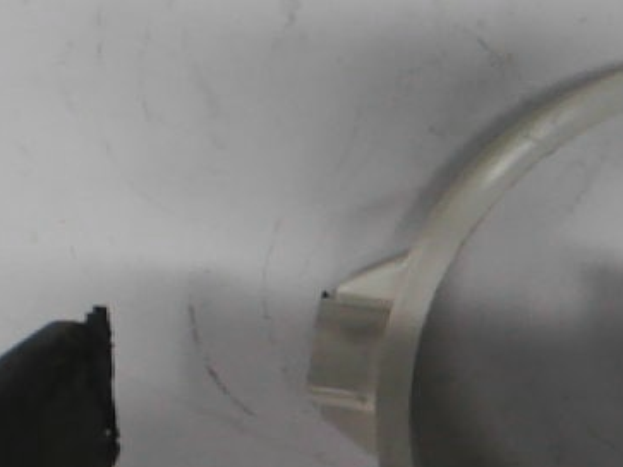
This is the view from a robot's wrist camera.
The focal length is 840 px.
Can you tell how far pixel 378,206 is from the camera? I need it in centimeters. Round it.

16

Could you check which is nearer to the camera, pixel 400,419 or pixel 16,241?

pixel 400,419

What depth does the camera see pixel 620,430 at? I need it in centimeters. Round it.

16

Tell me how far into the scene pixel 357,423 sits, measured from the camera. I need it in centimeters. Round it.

15

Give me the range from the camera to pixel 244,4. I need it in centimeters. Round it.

16

